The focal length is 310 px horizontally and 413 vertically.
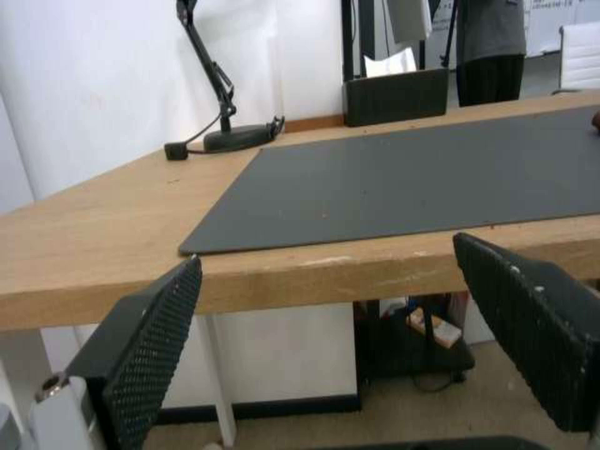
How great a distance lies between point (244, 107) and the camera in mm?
853

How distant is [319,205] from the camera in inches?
11.25

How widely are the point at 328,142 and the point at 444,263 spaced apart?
42.3 cm

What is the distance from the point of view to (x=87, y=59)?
0.86 metres

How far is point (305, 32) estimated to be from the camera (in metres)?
0.79

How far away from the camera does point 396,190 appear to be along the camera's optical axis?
0.968 feet

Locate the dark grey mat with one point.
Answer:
(407,181)

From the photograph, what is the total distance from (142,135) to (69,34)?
26.8 centimetres

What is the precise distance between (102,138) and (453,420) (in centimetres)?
126.9

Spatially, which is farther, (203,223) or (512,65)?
(512,65)

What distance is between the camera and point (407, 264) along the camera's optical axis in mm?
190

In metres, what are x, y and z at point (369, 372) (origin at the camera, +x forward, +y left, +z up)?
(1.068, -0.241, -0.392)

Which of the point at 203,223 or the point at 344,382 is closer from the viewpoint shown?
the point at 203,223

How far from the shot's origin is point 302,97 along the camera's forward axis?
2.662 ft

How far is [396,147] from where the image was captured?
0.51m

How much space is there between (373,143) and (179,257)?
39.6cm

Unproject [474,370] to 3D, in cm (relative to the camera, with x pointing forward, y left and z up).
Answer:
(109.9, -63.3, -40.0)

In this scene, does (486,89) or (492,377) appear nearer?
(492,377)
